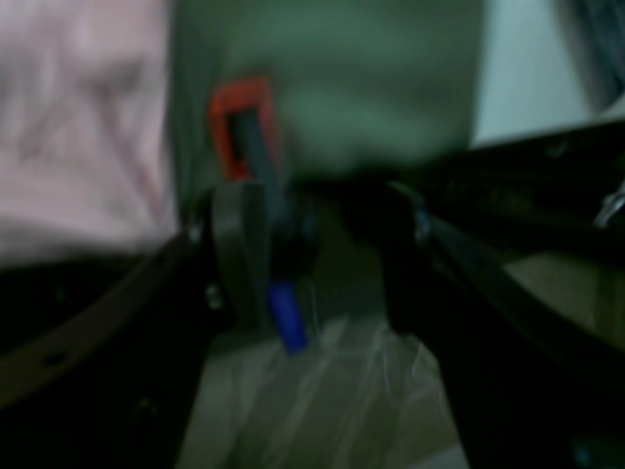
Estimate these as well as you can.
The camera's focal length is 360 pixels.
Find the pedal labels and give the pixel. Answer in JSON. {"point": null}
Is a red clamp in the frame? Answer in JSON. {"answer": true}
